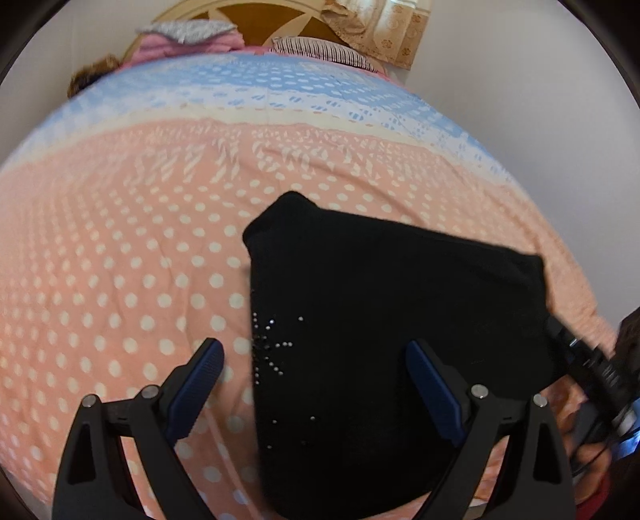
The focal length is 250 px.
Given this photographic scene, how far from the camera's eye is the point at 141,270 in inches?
5.41

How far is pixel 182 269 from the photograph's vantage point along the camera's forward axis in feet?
0.482

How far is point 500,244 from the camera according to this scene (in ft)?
0.742

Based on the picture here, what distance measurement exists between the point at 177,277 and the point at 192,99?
1.218 ft

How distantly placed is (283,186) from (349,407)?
17.8 centimetres

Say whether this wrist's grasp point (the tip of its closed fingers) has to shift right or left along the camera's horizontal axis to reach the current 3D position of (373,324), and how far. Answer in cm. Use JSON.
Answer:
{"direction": "right", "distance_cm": 2.9}

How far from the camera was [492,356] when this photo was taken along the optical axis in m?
0.108

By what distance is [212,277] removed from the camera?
149 millimetres

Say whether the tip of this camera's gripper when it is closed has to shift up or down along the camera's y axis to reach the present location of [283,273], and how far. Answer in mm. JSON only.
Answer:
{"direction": "up", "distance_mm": 35}

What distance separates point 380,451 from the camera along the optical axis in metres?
0.086

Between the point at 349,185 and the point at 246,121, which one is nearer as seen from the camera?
the point at 349,185

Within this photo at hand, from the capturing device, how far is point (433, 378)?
0.080 metres

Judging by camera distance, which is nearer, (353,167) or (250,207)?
(250,207)

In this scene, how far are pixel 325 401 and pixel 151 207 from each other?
7.81 inches

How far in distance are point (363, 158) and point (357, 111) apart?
24.3cm

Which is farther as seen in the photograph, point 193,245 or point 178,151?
point 178,151

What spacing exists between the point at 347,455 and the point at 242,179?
0.224 m

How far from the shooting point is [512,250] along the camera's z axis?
159mm

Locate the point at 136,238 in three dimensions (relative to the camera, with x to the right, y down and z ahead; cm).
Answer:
(-13.5, -2.7, 15.0)

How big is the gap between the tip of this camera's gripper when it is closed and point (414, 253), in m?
0.075

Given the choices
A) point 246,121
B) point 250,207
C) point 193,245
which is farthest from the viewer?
point 246,121

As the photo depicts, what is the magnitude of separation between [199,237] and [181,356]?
0.088m

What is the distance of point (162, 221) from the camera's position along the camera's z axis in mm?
165

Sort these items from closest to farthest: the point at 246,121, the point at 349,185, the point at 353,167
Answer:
the point at 349,185 < the point at 353,167 < the point at 246,121

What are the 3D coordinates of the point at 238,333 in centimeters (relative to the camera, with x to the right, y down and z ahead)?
(-4.3, 3.5, 13.5)

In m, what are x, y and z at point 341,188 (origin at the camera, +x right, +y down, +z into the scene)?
(0.026, -0.077, 0.213)

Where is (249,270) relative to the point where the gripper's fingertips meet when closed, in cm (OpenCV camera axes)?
(-4.2, -3.6, 2.9)
